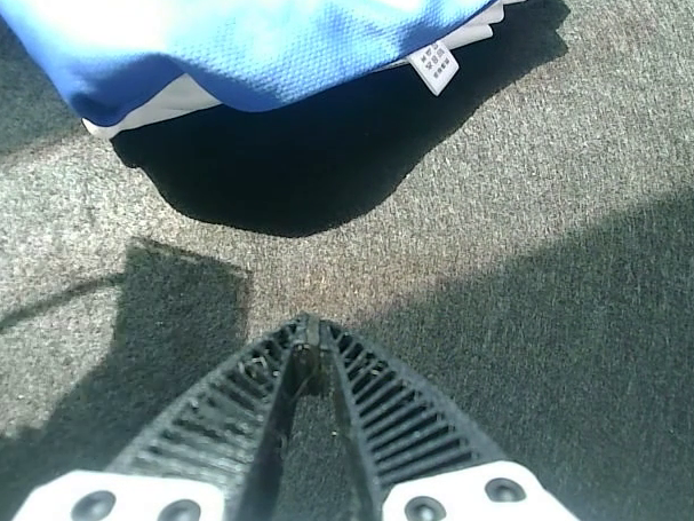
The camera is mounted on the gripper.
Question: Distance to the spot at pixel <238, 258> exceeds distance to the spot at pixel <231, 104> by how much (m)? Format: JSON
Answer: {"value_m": 0.030}

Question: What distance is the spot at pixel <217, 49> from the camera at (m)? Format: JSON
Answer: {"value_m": 0.129}

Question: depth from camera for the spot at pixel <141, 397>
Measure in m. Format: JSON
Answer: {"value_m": 0.155}

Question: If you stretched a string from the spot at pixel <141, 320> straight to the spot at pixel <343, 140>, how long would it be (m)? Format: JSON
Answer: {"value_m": 0.092}

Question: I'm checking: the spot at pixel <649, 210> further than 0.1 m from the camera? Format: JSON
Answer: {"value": true}

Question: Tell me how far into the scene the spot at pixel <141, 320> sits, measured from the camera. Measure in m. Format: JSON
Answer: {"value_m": 0.162}

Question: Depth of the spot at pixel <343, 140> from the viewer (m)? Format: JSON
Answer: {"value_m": 0.188}

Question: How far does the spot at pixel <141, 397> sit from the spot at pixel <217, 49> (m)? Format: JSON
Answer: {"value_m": 0.101}

